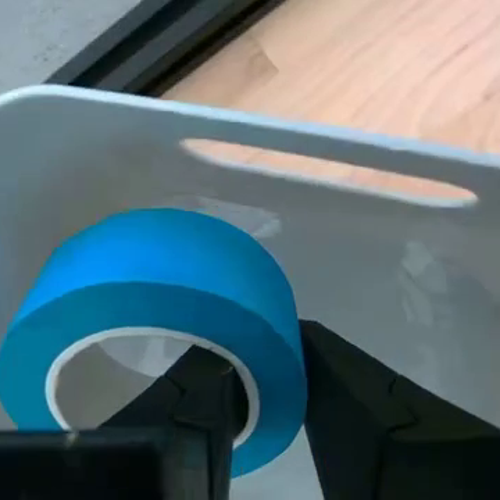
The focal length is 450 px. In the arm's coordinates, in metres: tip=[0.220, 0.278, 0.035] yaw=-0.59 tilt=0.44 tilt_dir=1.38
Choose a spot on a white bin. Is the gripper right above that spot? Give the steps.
White bin: pixel (493, 293)
Spot straight below the gripper: (263, 333)
Offset right in the picture ≈ 0.066 m
Offset up in the picture ≈ 0.009 m
Picture right, in the arm's axes = (cos(yaw), sin(yaw)) = (cos(-0.59), sin(-0.59)) = (0.831, -0.556)
Picture up, in the arm's axes = (-sin(yaw), cos(yaw)) = (0.556, 0.831)
Move = offset right * picture right + offset up * picture up = 0.066 * (0.831, -0.556) + 0.009 * (0.556, 0.831) = (0.060, -0.029) m
Target = tip + move = (0.220, 0.278) + (0.060, -0.029) = (0.280, 0.249) m
Length of the move = sqrt(0.060^2 + (-0.029)^2) = 0.067 m
Lined up (within 0.02 m)? 0.067 >= 0.02, so no
